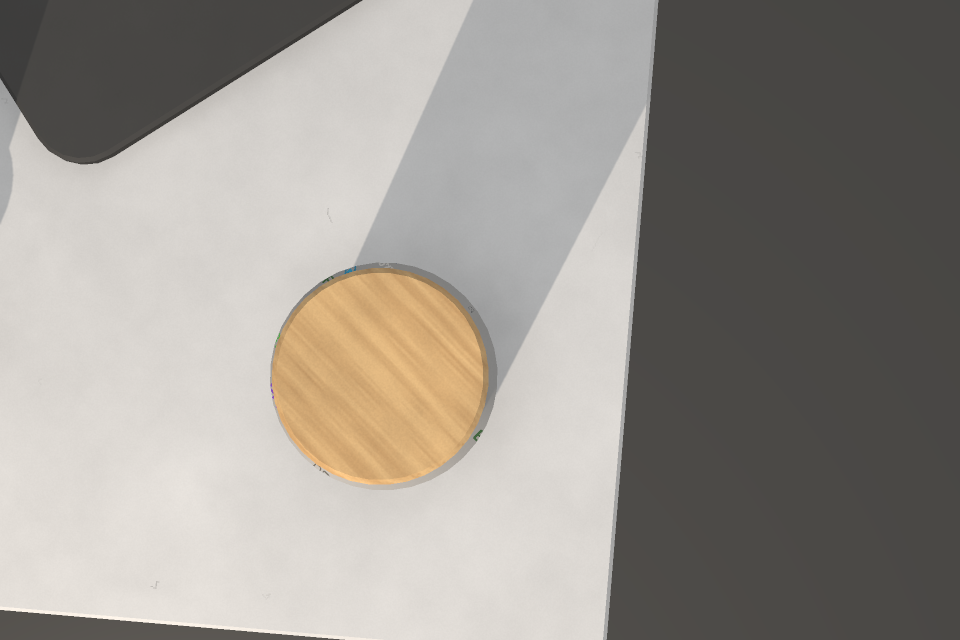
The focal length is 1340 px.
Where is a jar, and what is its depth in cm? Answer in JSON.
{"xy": [383, 376], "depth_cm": 50.3}
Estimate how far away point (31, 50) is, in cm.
65.2
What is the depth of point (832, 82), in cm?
136.9
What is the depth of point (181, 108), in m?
0.653
